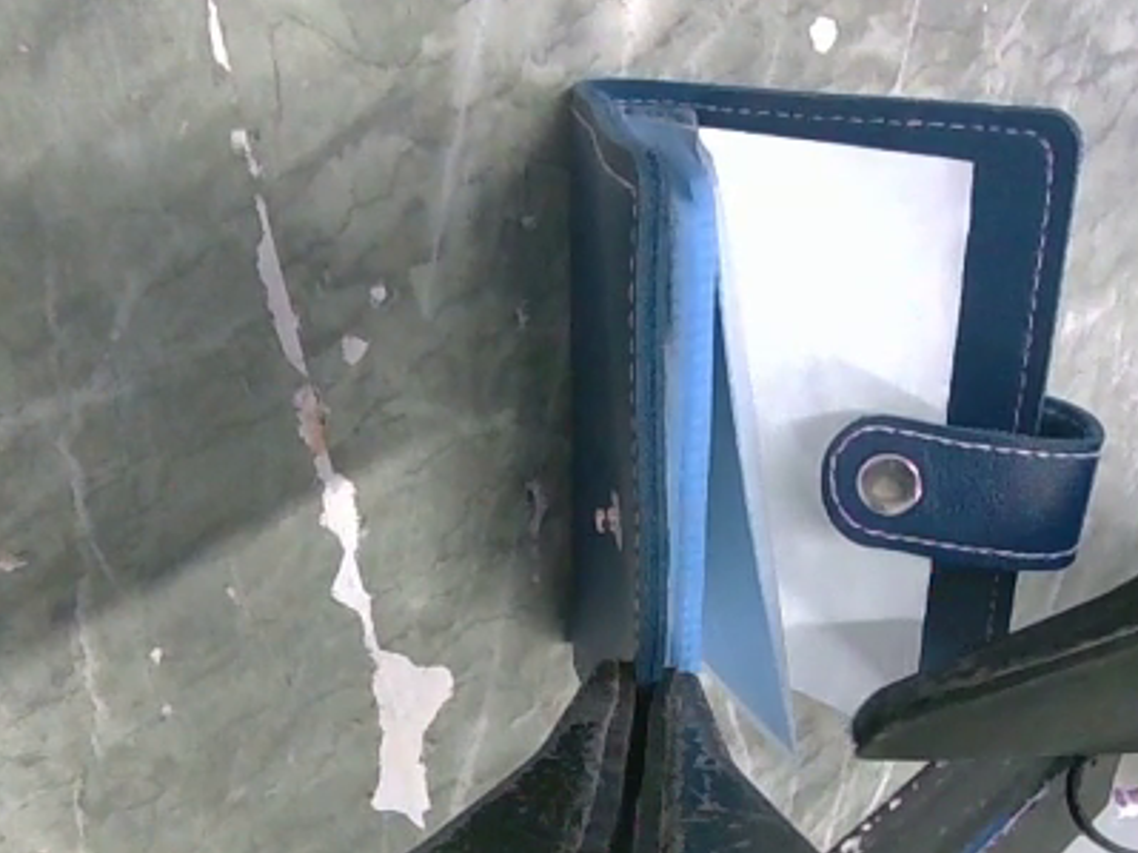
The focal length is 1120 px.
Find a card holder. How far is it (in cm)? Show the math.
Location: (831, 463)
Endpoints: (837, 98), (837, 706)
Size in the image = 706 - 98 = 608 px
Real size ≈ 9.8 cm
Depth = focal length · real size / size in the image = 1120 · 9.8 / 608 = 18.1 cm
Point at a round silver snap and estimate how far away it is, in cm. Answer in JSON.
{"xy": [888, 480], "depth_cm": 16.6}
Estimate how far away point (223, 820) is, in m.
0.177
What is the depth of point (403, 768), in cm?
20.0
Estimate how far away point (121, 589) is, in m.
0.152
